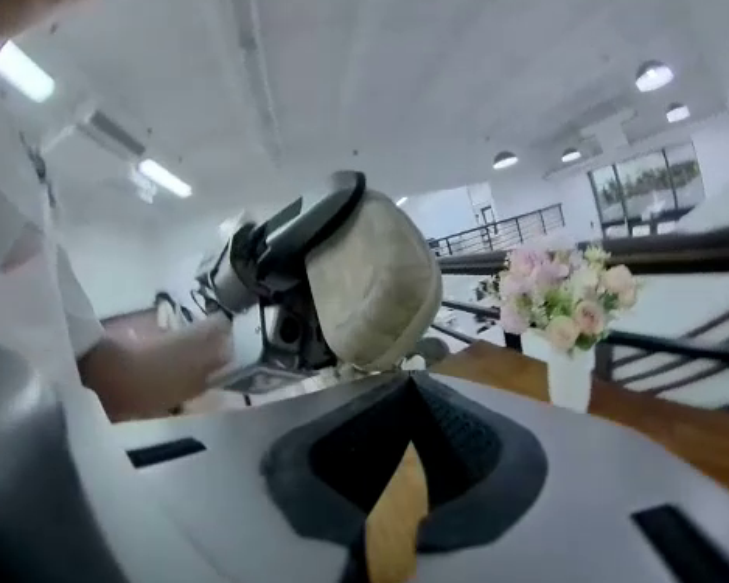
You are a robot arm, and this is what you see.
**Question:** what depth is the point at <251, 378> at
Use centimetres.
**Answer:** That's 16.6 cm.

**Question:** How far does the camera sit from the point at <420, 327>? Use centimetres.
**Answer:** Estimated at 11.2 cm.

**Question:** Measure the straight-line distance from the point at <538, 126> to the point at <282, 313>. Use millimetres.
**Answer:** 5967 mm or so.

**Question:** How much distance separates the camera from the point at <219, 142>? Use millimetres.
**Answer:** I'd say 2720 mm.

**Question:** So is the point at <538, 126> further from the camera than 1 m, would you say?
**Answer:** Yes.

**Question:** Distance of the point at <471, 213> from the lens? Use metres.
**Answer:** Somewhere near 4.933 m.

